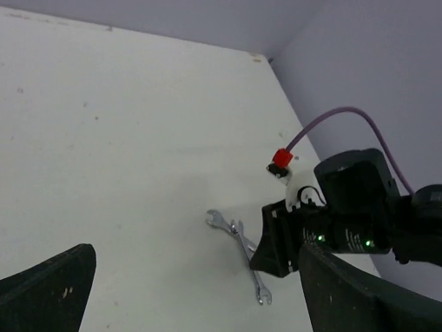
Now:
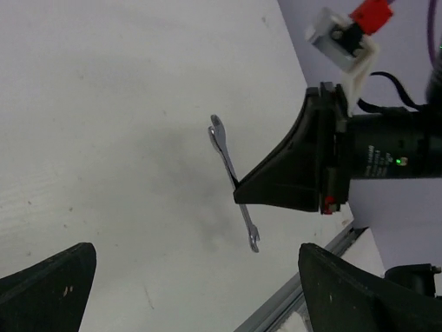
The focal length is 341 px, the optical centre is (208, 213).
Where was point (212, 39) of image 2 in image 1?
[230, 167]
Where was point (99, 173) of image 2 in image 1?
[129, 299]
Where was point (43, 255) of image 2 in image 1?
out of view
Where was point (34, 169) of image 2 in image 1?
hidden
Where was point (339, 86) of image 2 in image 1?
moved
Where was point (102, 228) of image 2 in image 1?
out of view
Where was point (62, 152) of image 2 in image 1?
[103, 287]
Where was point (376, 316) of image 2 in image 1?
on the gripper
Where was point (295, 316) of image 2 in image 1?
out of view
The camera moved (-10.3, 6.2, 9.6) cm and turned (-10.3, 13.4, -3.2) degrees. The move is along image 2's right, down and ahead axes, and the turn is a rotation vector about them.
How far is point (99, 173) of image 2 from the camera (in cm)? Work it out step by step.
Match in image 1: (129, 299)
Lens distortion: small
Corrected for the turn = (129, 299) rotated by (10.3, -13.4, 3.2) degrees = (39, 233)
Disparity in x = 39 - 99 = -60 px
Pixels from centre = 39 - 208 = -169 px
Depth = (focal length * move right - pixels from centre * move ahead) / disparity = (341 * (-10.3) - (-169) * 9.6) / (-60) = (-3512.3 - (-1622.4)) / (-60) = -1889.9 / (-60) = 31.5 cm
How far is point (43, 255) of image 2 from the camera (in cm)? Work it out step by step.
Match in image 1: out of view, so can't triangulate
Depth ≈ 26.0 cm
